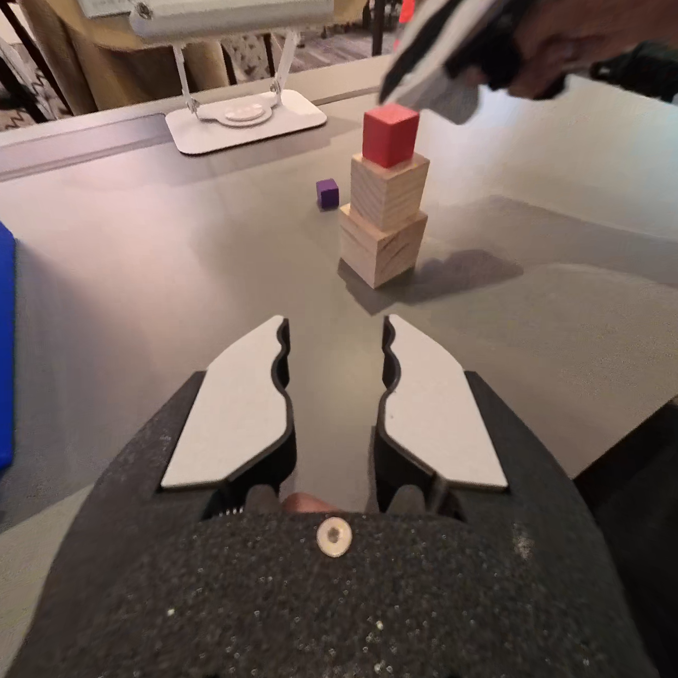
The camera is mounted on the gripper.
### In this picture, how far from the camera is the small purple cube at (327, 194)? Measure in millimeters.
302 mm or so.

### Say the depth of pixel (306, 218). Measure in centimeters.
About 30.6 cm.

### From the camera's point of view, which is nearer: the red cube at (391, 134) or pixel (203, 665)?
It looks like pixel (203, 665) is nearer.

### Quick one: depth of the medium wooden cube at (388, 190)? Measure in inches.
7.4 in.

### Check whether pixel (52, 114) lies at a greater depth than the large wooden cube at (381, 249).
Yes

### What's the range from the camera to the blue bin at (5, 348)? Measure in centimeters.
21.0 cm, roughly.

